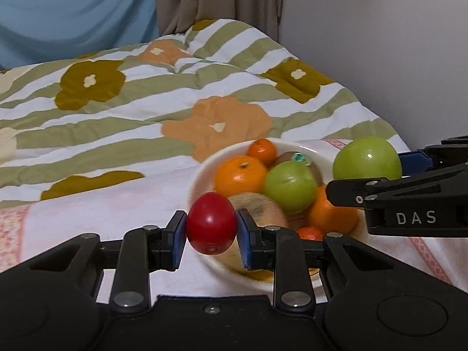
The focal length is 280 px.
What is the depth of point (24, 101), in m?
0.839
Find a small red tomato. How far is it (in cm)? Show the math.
Position in the image: (211, 225)
Endpoints: (198, 251), (225, 198)
Apparent size = √((225 − 198)² + (251 − 198)²) = 59 px
Actual size ≈ 3.1 cm
Distance = focal length × actual size / apparent size = 280 × 3.1 / 59 = 14.7 cm
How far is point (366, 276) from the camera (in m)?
0.065
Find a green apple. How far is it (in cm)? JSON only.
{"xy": [289, 184], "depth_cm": 25.8}
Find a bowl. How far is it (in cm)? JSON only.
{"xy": [323, 158], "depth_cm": 33.8}
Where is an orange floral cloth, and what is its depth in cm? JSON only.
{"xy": [220, 123], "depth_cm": 73.9}
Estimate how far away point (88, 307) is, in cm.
5.4
